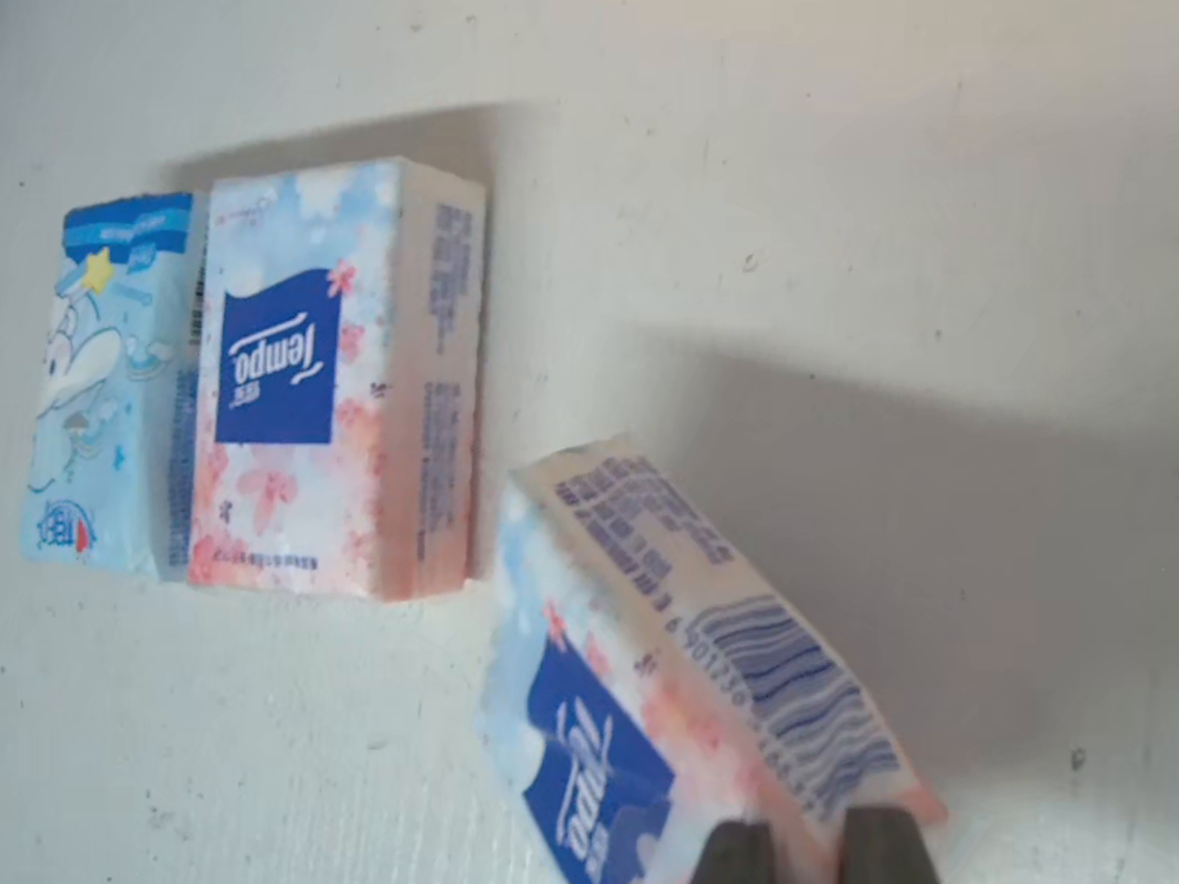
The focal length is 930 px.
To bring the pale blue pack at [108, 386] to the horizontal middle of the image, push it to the right.
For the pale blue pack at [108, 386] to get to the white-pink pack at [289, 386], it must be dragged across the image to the right.
